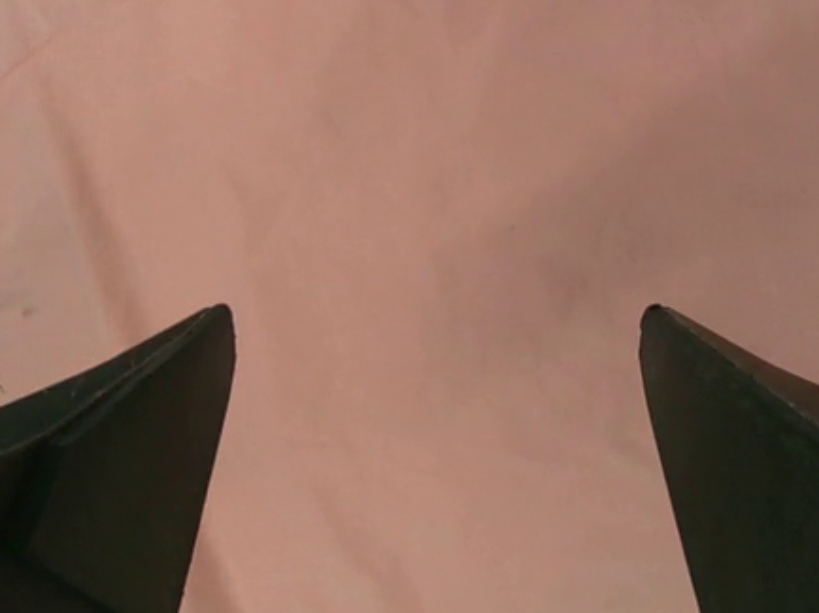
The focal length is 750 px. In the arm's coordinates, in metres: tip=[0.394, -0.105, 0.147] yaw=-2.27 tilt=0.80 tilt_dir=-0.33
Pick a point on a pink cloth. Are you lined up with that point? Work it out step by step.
Pink cloth: at (457, 68)
Going straight down, the gripper lands at: (566, 235)
Gap right in the image: about -0.042 m
Gap up in the image: about 0.062 m
Image right, in the arm's axes = (cos(yaw), sin(yaw)) = (cos(-2.27), sin(-2.27)) = (-0.644, -0.765)
Image up, in the arm's axes = (-sin(yaw), cos(yaw)) = (0.765, -0.644)
Move = gap right * image right + gap up * image up = -0.042 * (-0.644, -0.765) + 0.062 * (0.765, -0.644) = (0.074, -0.008) m
New position = tip + move = (0.394, -0.105) + (0.074, -0.008) = (0.468, -0.113) m
Length of the move = sqrt(0.074^2 + (-0.008)^2) = 0.074 m
Lined up (within 0.02 m)? 0.074 >= 0.02, so no
